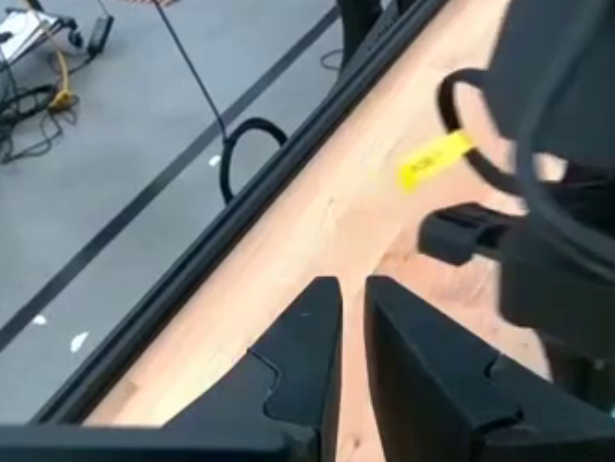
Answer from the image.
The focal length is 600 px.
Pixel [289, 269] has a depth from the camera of 45.3 cm.
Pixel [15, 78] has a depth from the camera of 270.3 cm.
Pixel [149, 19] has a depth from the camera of 295.4 cm.
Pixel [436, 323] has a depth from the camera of 8.5 cm.
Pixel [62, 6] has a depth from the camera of 334.2 cm.
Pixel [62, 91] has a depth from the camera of 258.8 cm.
